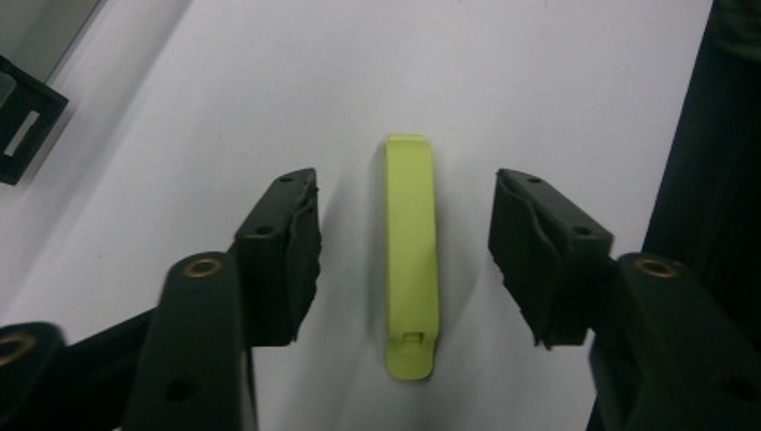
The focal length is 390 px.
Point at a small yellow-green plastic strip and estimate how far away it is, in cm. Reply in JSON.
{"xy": [410, 205], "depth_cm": 10.6}
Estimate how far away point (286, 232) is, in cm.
7.5
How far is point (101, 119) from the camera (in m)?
0.111
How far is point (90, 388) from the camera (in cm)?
6.1
